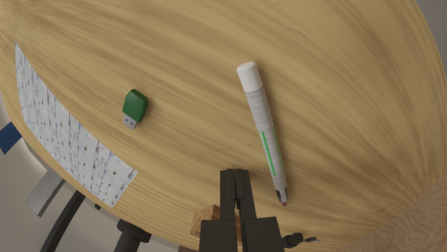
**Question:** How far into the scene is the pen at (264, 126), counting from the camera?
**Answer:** 3.8 inches or so.

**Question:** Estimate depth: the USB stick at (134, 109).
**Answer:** It's 4.3 inches away.

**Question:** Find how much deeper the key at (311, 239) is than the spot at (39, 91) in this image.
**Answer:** The key at (311, 239) sits 3.7 inches further back.

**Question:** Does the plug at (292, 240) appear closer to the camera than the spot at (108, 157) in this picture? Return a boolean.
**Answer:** False

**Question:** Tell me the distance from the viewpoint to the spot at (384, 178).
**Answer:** About 4.9 inches from the camera.

